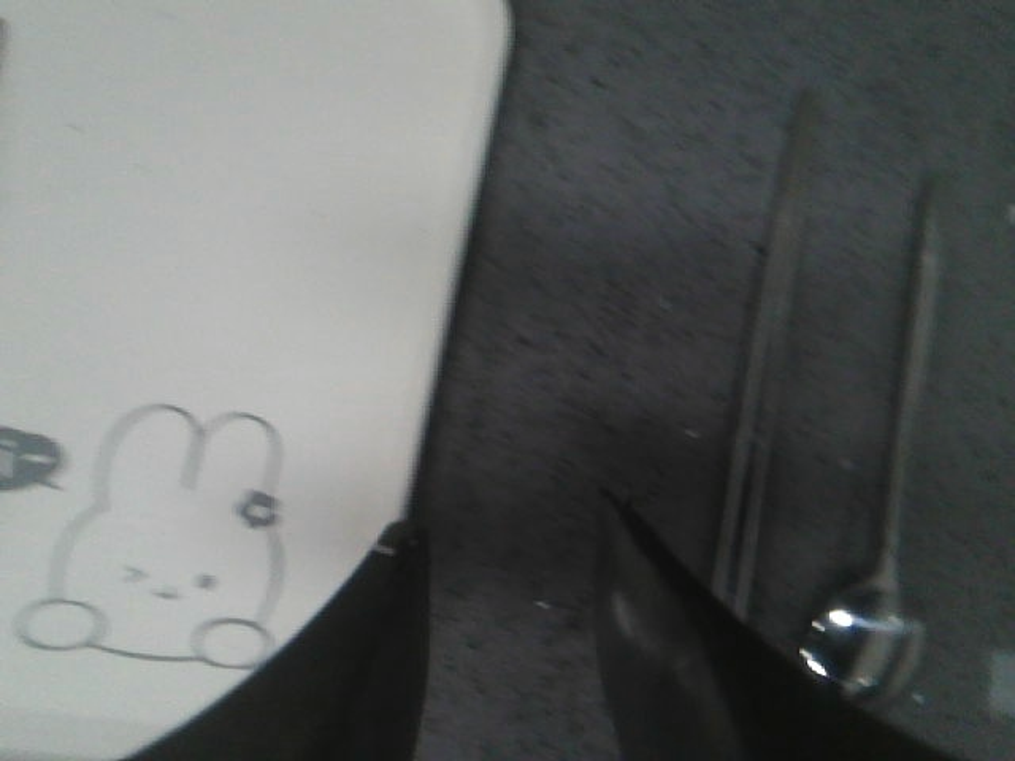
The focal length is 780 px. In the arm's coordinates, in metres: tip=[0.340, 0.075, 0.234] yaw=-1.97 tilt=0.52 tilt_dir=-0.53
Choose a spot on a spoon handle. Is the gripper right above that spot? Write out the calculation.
Spoon handle: at (925, 276)
Where the gripper would land: (490, 530)
Gap right in the image ≈ 0.149 m
Gap up in the image ≈ 0.080 m
Image right, in the arm's axes = (cos(yaw), sin(yaw)) = (cos(-1.97), sin(-1.97)) = (-0.389, -0.921)
Image up, in the arm's axes = (-sin(yaw), cos(yaw)) = (0.921, -0.389)
Move = gap right · image right + gap up · image up = 0.149 · (-0.389, -0.921) + 0.080 · (0.921, -0.389) = (0.016, -0.168) m
New position = tip + move = (0.340, 0.075) + (0.016, -0.168) = (0.356, -0.093) m
Length of the move = √(0.016² + (-0.168)²) = 0.169 m
Lined up (within 0.02 m)? 0.169 ≥ 0.02, so no
